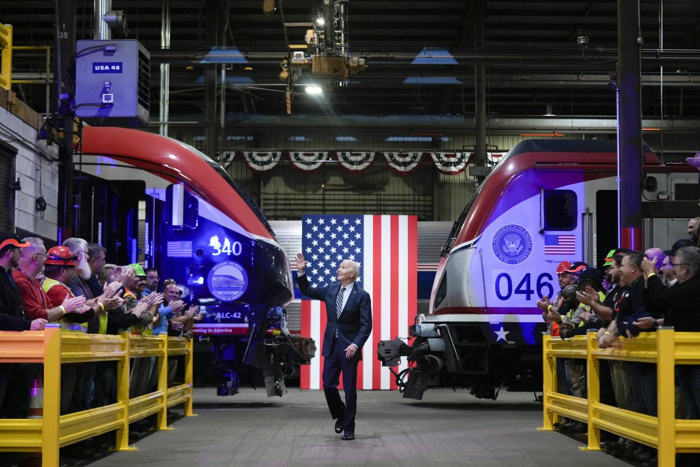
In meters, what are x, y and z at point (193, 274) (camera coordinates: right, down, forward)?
(-2.24, 0.58, 12.56)

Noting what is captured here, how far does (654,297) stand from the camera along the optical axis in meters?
6.42

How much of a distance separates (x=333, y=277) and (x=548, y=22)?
37.9ft

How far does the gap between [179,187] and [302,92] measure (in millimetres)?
14535

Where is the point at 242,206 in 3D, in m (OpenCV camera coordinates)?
(-1.56, -0.39, 12.74)

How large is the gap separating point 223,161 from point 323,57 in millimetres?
8766

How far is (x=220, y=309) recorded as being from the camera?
1252 cm

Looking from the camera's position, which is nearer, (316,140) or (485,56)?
(485,56)

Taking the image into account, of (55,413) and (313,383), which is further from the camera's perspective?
(313,383)

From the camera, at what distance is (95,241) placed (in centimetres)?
1280

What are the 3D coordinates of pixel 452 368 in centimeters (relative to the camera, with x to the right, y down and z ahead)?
(146, 192, 1252)

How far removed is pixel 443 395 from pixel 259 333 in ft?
17.3

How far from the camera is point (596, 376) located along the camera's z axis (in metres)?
8.26

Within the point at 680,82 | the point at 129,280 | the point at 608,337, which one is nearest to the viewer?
the point at 608,337

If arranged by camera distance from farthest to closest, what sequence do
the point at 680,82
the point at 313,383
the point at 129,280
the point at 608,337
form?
the point at 680,82, the point at 313,383, the point at 129,280, the point at 608,337

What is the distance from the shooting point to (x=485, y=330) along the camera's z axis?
1253 cm

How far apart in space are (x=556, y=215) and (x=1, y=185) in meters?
7.56

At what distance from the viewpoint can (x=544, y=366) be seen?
1021 centimetres

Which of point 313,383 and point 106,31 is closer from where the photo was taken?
point 106,31

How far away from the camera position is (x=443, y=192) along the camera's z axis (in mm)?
31047

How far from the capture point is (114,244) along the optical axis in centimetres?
1299

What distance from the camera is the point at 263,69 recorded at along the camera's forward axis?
25516 millimetres

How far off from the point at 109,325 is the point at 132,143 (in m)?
4.99
